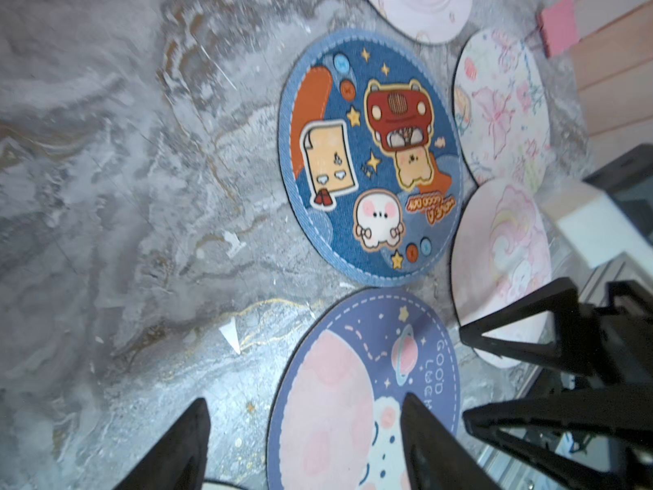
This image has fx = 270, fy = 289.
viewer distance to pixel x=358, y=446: 8 inches.
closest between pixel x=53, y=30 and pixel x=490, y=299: Pixel x=53, y=30.
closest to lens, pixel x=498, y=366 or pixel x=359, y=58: Pixel x=359, y=58.
